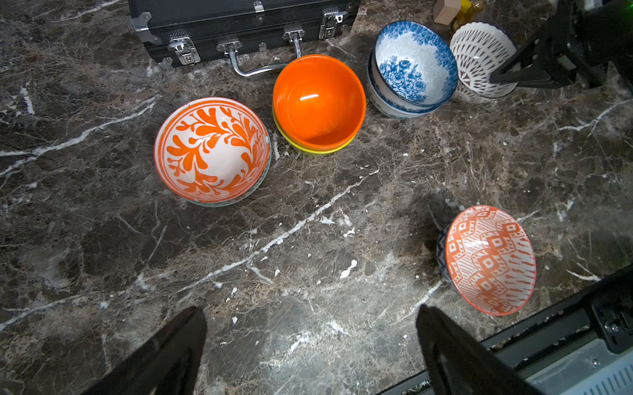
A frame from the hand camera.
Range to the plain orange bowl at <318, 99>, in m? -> 0.296 m
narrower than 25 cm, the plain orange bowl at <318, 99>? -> Yes
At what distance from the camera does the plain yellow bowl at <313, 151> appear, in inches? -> 10.3 in
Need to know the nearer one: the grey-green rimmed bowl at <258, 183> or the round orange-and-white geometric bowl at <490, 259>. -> The grey-green rimmed bowl
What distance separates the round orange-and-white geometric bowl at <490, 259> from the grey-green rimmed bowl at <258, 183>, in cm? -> 31.5 cm
